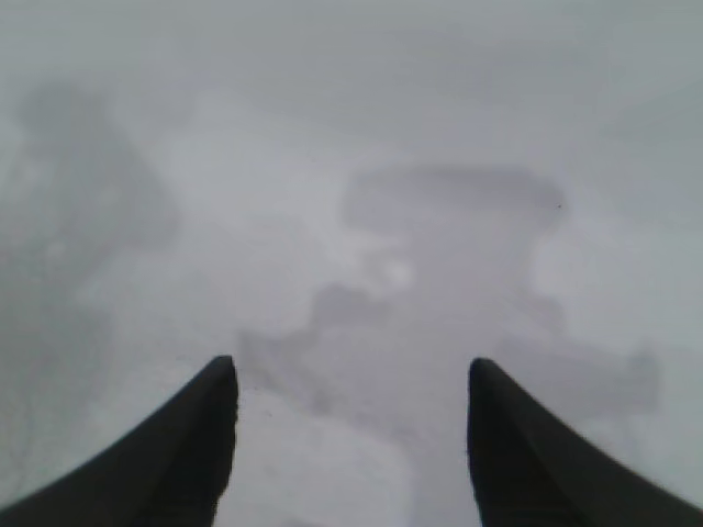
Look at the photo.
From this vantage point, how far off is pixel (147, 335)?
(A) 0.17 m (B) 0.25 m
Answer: B
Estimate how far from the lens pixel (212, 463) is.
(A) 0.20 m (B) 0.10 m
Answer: B
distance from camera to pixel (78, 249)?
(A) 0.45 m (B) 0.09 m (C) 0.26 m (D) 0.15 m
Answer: C
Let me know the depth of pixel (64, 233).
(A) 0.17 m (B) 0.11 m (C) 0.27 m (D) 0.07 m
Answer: C
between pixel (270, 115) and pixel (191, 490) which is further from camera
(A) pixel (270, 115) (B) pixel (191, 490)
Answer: A
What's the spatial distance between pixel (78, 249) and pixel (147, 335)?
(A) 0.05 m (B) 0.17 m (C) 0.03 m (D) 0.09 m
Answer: A
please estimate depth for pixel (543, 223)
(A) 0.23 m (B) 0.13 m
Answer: A
